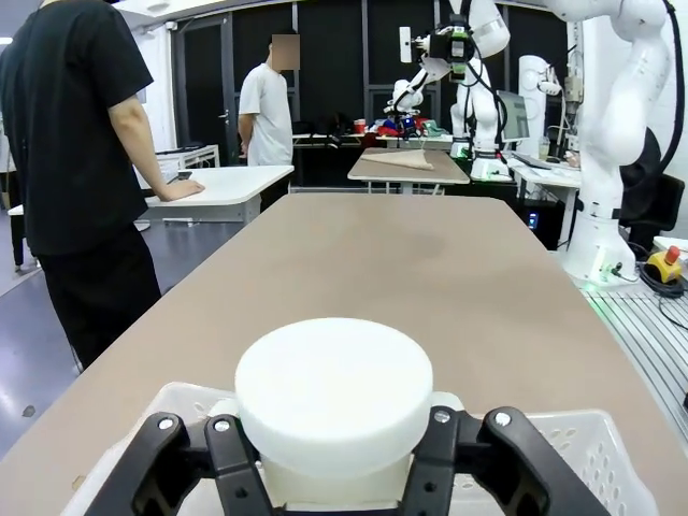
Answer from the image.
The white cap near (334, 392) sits 0.094 m from the camera.
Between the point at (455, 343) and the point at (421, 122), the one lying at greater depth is the point at (421, 122).
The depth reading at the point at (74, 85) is 0.709 m.
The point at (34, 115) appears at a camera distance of 0.687 m.
